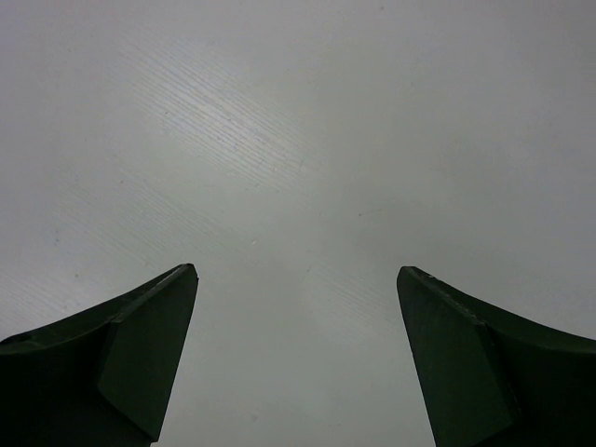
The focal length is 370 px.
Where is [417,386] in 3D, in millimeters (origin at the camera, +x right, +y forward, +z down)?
(105, 311, 140)

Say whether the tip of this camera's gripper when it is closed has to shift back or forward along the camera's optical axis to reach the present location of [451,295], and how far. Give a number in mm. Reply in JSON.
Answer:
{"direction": "back", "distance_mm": 43}

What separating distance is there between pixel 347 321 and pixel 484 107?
24.3cm

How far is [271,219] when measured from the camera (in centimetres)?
32.4

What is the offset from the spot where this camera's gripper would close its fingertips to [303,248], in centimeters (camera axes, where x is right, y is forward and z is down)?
(0.7, 17.3, 0.2)

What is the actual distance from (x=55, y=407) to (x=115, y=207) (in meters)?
0.28

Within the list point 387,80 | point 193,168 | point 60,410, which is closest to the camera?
point 60,410

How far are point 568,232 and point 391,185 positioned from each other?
0.17 m

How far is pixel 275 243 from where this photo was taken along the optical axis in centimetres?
32.1

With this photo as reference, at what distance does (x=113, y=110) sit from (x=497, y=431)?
0.36 meters

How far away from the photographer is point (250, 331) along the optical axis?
0.31 meters

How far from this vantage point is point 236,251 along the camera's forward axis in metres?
0.32

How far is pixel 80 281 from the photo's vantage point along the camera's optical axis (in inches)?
12.08

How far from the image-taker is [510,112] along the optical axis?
353 millimetres

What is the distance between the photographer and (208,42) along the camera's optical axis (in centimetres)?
34.5

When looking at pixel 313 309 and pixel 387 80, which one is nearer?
pixel 313 309

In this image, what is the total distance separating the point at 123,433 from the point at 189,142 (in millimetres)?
275

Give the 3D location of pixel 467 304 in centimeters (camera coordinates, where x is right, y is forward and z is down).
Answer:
(4.7, 9.9, 2.2)

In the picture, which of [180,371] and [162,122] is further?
[162,122]

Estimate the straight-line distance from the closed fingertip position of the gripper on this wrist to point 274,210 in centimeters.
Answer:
18.0

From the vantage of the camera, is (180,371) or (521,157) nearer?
(180,371)

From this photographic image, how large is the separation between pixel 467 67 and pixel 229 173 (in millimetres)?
254

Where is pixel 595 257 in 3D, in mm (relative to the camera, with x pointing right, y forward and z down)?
(279, 336, 33)

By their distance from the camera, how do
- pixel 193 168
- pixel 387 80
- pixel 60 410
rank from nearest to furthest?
1. pixel 60 410
2. pixel 193 168
3. pixel 387 80

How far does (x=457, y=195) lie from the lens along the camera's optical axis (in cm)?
33.8

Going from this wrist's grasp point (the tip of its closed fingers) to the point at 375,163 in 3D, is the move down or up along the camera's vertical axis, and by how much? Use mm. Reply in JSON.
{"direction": "up", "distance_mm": 75}

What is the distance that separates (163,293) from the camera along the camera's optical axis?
0.378ft
